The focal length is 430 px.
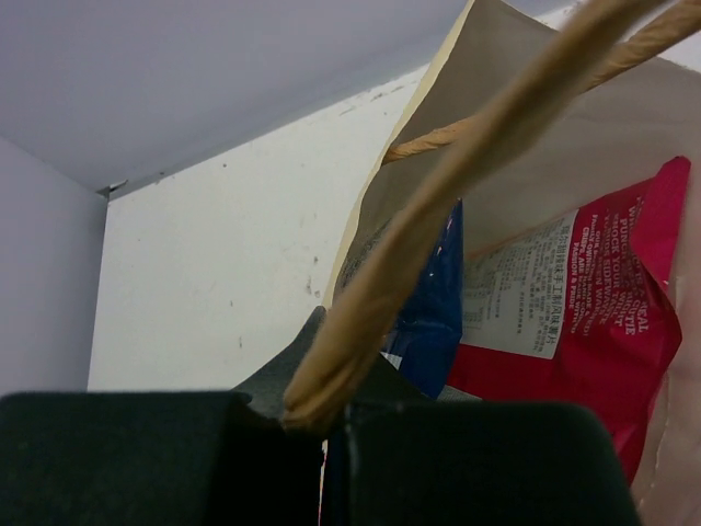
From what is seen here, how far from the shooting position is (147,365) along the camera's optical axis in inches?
18.95

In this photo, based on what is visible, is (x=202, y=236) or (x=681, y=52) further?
(x=202, y=236)

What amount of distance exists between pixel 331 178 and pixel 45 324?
0.393 metres

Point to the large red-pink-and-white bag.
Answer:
(597, 340)

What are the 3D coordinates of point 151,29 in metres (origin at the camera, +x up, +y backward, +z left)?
(0.258, -0.459, 0.224)

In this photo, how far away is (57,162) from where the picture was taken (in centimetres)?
59.7

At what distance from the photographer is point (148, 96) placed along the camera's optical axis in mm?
533

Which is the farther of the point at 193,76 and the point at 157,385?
the point at 193,76

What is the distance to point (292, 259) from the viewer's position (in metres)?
0.465

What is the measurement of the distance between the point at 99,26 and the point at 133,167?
0.717ft

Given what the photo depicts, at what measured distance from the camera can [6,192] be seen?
523 mm

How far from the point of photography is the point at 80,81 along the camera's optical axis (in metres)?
0.499

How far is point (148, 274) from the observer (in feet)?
1.758

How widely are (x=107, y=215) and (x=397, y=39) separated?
46.6 cm

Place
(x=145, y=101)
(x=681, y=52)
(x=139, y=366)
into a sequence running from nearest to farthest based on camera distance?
1. (x=681, y=52)
2. (x=139, y=366)
3. (x=145, y=101)

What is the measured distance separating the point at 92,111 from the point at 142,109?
0.061 metres

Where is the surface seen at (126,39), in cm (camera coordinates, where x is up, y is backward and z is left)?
(25.0, -46.6, 25.5)

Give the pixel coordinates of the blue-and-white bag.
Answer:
(438, 301)

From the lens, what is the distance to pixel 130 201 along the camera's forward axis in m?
0.605
